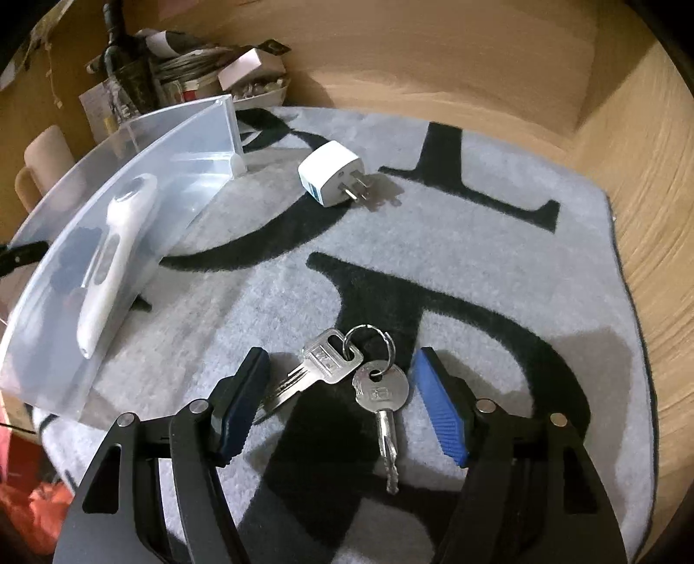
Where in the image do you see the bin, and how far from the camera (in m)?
[143, 173], 0.118 m

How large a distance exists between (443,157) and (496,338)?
18.6 centimetres

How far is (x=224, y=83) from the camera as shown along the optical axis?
0.27 metres

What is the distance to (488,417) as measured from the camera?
0.218 feet

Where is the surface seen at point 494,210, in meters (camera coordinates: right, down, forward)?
(0.123, -0.062, 0.182)

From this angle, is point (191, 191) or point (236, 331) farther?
point (191, 191)

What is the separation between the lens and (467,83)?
0.806ft

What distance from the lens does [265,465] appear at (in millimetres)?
92

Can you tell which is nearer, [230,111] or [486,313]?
[486,313]

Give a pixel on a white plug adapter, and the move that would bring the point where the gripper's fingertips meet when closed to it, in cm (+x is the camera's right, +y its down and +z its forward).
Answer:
[331, 178], offset (-0.6, -10.7, 3.3)

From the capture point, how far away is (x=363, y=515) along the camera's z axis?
0.256 ft

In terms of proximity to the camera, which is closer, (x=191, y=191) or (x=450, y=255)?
(x=450, y=255)

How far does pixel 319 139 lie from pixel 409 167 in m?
0.10

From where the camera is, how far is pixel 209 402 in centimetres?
7.2

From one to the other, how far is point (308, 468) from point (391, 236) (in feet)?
0.45

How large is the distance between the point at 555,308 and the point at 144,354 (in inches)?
9.81

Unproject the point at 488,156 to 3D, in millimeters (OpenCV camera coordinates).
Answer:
(156, -138, 225)

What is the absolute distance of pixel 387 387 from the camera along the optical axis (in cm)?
11.0

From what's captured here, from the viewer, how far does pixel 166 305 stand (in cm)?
13.9
